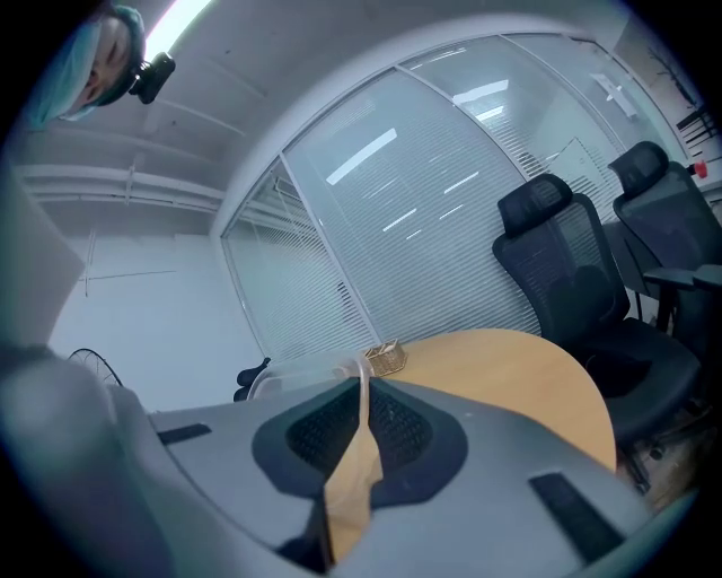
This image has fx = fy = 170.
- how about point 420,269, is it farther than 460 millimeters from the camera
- Yes
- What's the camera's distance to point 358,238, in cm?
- 92.5 centimeters
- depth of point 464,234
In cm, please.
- 72.1 centimeters
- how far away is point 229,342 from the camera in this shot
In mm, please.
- 1281 millimeters
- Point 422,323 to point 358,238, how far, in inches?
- 22.5 inches
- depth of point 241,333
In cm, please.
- 138.1 centimeters
